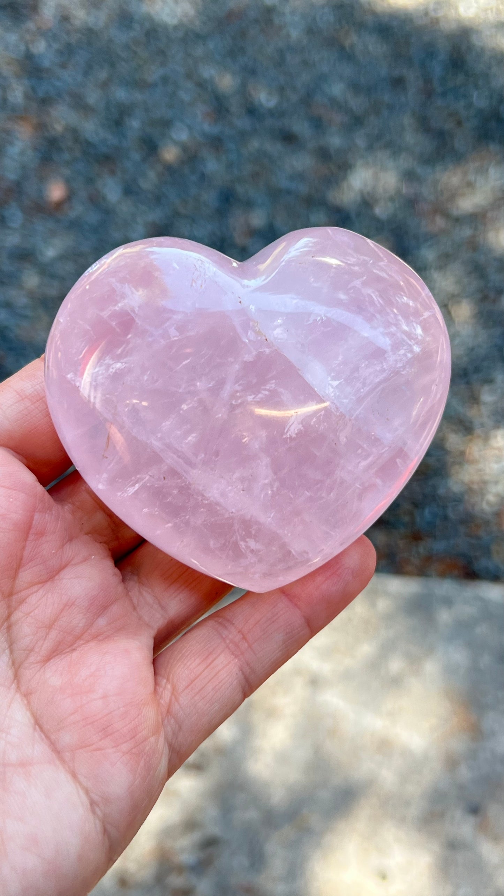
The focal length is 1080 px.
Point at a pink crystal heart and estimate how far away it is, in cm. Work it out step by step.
Pixel: (250, 396)
Edges: (49, 403), (448, 385)
Apparent span = sqrt((448 - 49)**2 + (403 - 385)**2) = 399 px
Real span ~ 9.1 cm
Distance from the camera = focal length * real span / apparent span = 1080 * 9.1 / 399 = 24.6 cm
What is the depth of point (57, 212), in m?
0.332
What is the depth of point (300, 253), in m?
0.253
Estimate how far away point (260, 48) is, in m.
0.338
